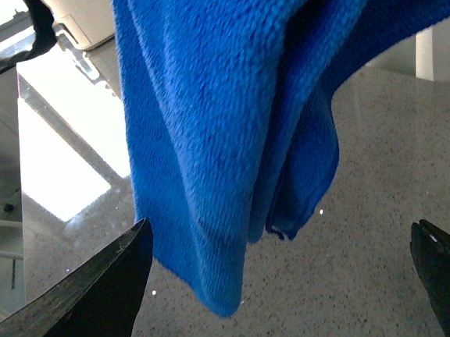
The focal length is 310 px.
Q1. What is the Euclidean distance from the gripper fingertips to the towel near [237, 56]? Use mm. Digits only.
A1. 55

